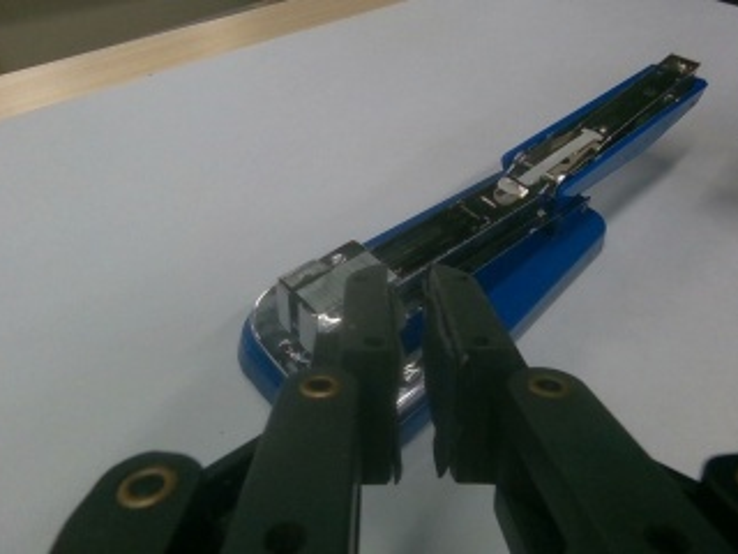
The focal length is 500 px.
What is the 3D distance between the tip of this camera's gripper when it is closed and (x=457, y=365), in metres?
0.037

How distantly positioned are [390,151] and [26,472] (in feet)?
0.576

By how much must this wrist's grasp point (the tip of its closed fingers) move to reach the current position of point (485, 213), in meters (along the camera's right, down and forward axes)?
(0.027, -0.025, 0.037)

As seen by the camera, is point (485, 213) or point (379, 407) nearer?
point (379, 407)

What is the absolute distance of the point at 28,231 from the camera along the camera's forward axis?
6.95 inches

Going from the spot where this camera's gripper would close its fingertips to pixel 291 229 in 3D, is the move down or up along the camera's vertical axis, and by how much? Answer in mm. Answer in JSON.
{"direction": "up", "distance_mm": 24}

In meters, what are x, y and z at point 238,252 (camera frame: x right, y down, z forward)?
(-0.046, -0.009, 0.176)

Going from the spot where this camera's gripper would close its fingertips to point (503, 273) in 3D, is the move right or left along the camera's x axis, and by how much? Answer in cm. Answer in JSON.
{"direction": "right", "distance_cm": 3.5}

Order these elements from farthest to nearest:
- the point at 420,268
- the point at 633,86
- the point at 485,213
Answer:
the point at 633,86
the point at 485,213
the point at 420,268

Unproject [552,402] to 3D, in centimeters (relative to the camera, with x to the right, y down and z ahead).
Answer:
(2.4, 1.7, 6.7)

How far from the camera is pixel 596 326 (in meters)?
0.162

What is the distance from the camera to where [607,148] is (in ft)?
0.581

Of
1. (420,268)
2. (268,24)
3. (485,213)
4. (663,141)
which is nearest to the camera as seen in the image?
(420,268)

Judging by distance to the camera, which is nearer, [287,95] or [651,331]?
[651,331]

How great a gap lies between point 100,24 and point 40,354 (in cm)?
137.9

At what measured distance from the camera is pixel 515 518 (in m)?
0.070

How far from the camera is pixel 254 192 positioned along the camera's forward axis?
19.9cm

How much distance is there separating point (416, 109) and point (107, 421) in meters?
0.196

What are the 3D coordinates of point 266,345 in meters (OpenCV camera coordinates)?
(-0.027, 0.018, 0.131)

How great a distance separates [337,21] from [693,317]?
10.65 inches

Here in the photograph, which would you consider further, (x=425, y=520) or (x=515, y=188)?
(x=515, y=188)

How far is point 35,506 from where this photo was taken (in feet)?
0.375

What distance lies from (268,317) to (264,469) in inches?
3.21

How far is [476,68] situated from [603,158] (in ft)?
0.460

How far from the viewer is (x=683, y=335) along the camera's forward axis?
0.531ft

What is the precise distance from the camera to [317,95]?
0.840ft

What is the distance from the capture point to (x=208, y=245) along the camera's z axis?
6.98 inches
